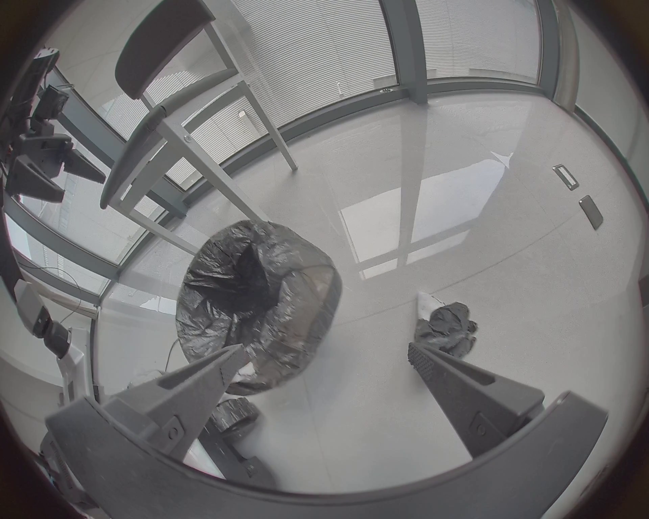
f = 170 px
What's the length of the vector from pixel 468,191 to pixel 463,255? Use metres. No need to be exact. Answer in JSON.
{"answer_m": 0.21}
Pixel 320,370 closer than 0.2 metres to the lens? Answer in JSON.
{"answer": false}
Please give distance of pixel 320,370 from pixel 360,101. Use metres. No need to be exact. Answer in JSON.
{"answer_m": 1.08}
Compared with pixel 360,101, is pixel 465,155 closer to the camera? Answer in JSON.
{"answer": true}
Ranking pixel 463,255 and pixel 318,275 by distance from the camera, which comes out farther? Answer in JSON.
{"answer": "pixel 463,255"}
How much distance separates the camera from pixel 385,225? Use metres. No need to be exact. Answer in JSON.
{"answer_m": 0.44}
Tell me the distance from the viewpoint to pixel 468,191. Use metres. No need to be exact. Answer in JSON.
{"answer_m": 0.39}
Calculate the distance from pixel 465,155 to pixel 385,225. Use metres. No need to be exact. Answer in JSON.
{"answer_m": 0.41}
